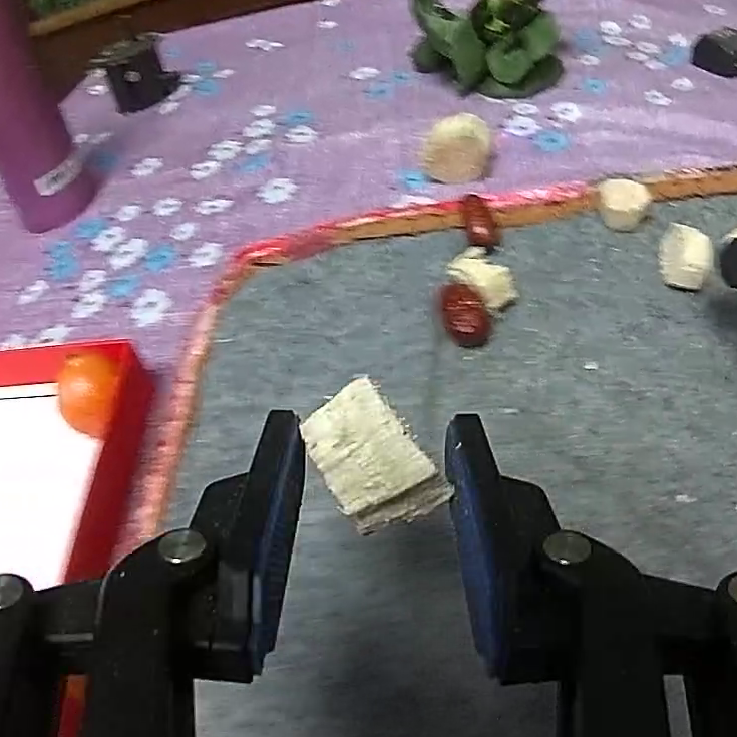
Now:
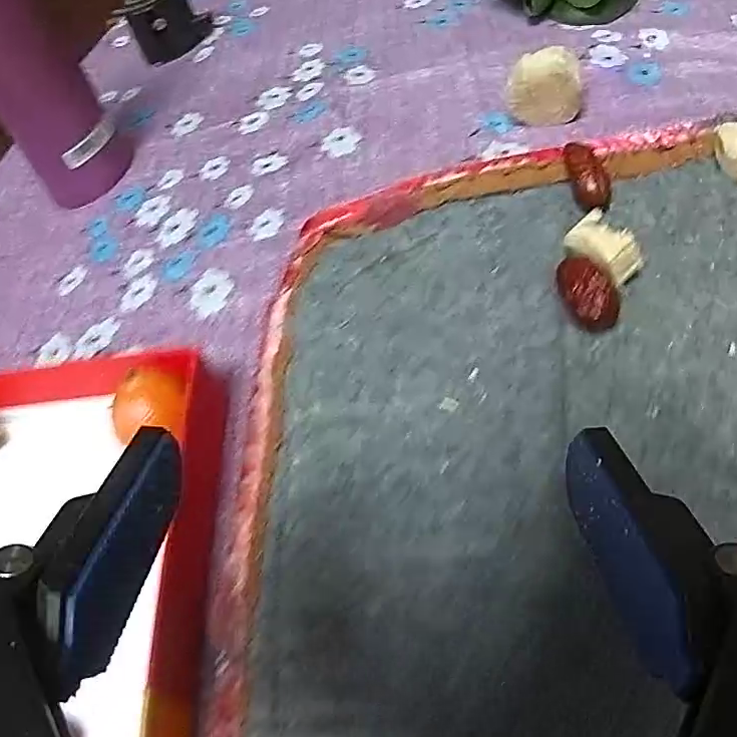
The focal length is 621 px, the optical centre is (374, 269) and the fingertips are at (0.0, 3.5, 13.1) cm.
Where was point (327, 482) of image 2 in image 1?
[227, 457]
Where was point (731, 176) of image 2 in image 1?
[610, 226]
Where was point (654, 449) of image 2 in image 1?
[508, 442]
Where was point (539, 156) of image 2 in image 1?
[441, 206]
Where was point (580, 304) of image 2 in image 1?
[453, 319]
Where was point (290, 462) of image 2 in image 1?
[198, 440]
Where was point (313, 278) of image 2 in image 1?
[235, 296]
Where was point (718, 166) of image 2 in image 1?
[599, 218]
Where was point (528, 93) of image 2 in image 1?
[439, 154]
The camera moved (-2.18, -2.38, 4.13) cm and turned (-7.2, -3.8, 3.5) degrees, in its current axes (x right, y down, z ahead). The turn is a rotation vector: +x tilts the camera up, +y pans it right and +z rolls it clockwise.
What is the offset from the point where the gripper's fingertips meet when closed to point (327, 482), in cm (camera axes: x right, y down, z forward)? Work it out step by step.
In image 1: (227, 457)
Lens distortion: small
Corrected for the turn = (227, 457) rotated by (7.2, 3.8, -3.5) degrees = (282, 380)
Parallax in y = 380 - 482 = -102 px
Pixels from centre = 380 - 269 = 111 px
Depth = (focal length * move down - pixels from centre * move ahead) / parallax = (621 * (-2.38) - 111 * 4.13) / (-102) = (-1477.98 - 458.43) / (-102) = -1936.41 / (-102) = 19.0 cm
Right of the camera: about -1.5 cm
Down from the camera: about 6.8 cm
Offset = (right, down, depth) - fingertips = (-1.5, 6.8, 19.0) - (0.0, 3.5, 13.1) = (-1.5, 3.3, 5.9) cm
Is that point where the fingertips would close? no
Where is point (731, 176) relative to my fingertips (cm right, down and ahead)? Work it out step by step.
In image 1: (610, 226)
Lens distortion: too large to triangulate
Depth: about 23.2 cm
Right of the camera: about 15.3 cm
Down from the camera: about -4.0 cm
Offset = (right, down, depth) - fingertips = (15.3, -4.0, 23.2) - (0.0, 3.5, 13.1) = (15.3, -7.5, 10.1) cm
Is that point where the fingertips would close? no
